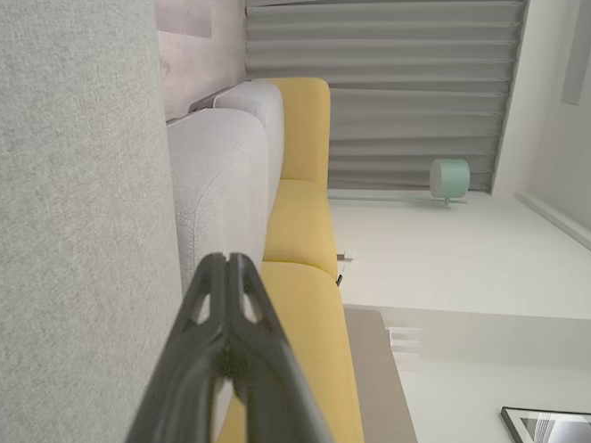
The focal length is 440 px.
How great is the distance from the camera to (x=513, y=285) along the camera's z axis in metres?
2.36

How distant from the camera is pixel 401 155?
3772mm

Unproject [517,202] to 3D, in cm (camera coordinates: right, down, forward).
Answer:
(168.9, -14.2, 365.4)

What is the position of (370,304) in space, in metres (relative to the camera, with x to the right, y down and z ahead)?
(0.340, 0.387, 2.104)

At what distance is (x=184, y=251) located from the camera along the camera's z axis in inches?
24.74

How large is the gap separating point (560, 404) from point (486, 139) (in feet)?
7.58

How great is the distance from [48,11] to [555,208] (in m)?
3.74

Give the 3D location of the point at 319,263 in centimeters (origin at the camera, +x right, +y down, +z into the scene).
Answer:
(9.4, 17.3, 183.9)

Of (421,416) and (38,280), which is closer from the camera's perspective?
(38,280)

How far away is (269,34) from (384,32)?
86.5 centimetres

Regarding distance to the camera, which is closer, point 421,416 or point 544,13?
point 421,416

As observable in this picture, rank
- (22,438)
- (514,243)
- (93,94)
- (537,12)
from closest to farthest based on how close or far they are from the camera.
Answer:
(22,438), (93,94), (514,243), (537,12)

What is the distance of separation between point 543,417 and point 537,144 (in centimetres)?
242.0

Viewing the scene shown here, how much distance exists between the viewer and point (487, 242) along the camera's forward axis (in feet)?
9.48

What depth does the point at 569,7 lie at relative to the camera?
3.33m

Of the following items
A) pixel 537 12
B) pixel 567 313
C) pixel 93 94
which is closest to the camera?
pixel 93 94

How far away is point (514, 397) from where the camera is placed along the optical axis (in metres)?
1.96

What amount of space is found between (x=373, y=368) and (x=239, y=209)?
41.76 inches

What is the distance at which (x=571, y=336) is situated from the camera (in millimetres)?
2124

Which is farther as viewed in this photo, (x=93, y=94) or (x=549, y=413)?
(x=549, y=413)

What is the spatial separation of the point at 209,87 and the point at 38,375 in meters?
2.19

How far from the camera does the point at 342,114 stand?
3.66 metres

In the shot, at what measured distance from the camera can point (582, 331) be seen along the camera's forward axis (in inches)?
83.24
